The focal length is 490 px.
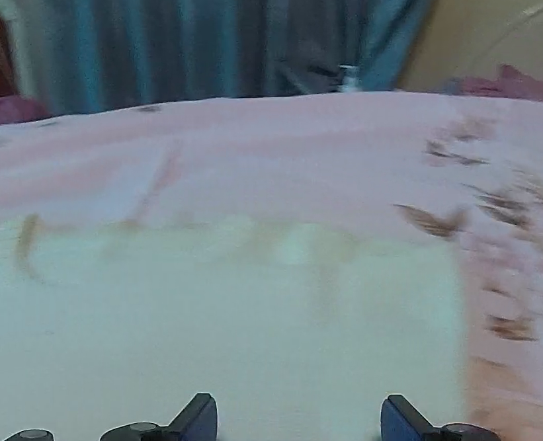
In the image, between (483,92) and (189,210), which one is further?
(483,92)

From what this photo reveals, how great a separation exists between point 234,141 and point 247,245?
15.1cm

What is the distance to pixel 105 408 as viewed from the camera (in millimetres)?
183

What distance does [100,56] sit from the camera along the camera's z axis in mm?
1457

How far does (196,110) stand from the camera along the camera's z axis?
18.80 inches

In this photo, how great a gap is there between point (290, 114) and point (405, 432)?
0.38 meters

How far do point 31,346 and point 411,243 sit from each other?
0.21 meters

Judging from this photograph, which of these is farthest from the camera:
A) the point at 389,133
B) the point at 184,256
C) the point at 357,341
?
the point at 389,133

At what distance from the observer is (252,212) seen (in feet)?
1.05

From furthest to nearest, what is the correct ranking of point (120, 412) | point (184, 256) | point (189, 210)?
point (189, 210)
point (184, 256)
point (120, 412)

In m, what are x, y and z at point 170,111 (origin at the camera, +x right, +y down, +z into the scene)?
(-0.101, -0.110, 0.481)

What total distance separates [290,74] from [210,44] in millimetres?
262

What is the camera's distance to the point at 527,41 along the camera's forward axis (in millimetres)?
1372

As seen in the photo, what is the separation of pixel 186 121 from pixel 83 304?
0.25 metres

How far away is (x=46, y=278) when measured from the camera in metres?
0.27

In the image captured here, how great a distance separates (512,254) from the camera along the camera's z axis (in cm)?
27.5

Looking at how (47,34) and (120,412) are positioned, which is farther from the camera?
(47,34)

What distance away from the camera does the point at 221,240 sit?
286 millimetres

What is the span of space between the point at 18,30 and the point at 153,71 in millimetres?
530

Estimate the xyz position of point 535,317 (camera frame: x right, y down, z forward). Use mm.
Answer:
(138, 48, 229)

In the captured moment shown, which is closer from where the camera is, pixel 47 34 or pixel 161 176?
pixel 161 176

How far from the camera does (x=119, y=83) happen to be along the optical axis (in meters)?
1.50

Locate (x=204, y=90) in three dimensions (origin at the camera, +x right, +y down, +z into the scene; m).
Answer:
(-0.213, -0.417, 1.528)
